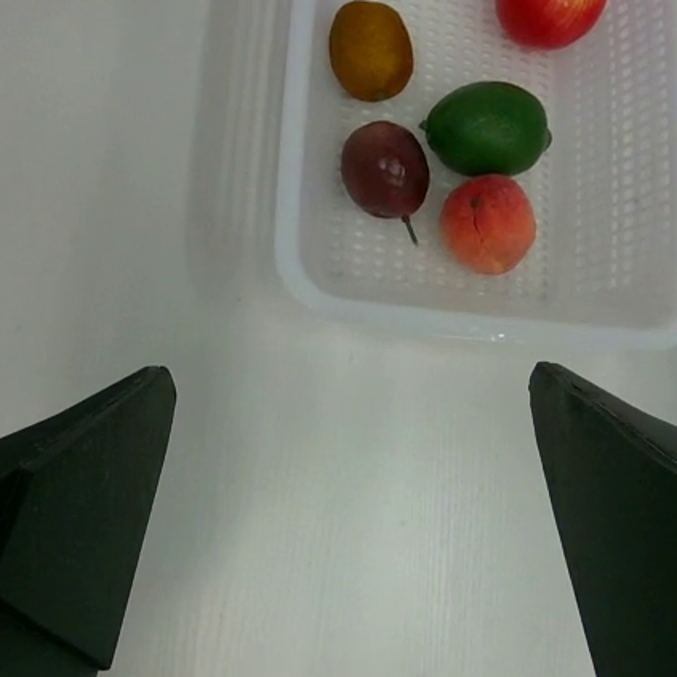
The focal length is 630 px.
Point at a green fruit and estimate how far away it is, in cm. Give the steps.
Position in the image: (488, 127)
Edge pixels: (423, 128), (548, 128)
Span in the image = 548 - 423 = 125 px
Actual span ≈ 8.5 cm
Depth = focal length * actual span / span in the image = 630 * 8.5 / 125 = 42.8 cm
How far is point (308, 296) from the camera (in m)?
0.327
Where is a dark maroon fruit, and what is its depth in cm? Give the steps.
Position in the image: (386, 170)
Edge pixels: (376, 214), (395, 123)
Span in the image = sqrt((395 - 376)^2 + (214 - 123)^2) = 93 px
Actual span ≈ 6.0 cm
Depth = focal length * actual span / span in the image = 630 * 6.0 / 93 = 40.6 cm
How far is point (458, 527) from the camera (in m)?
0.430
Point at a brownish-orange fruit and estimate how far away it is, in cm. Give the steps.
Position in the image: (372, 44)
Edge pixels: (372, 2), (372, 101)
Span in the image = 101 - 2 = 99 px
Actual span ≈ 6.6 cm
Depth = focal length * actual span / span in the image = 630 * 6.6 / 99 = 42.0 cm
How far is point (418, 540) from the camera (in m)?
0.422
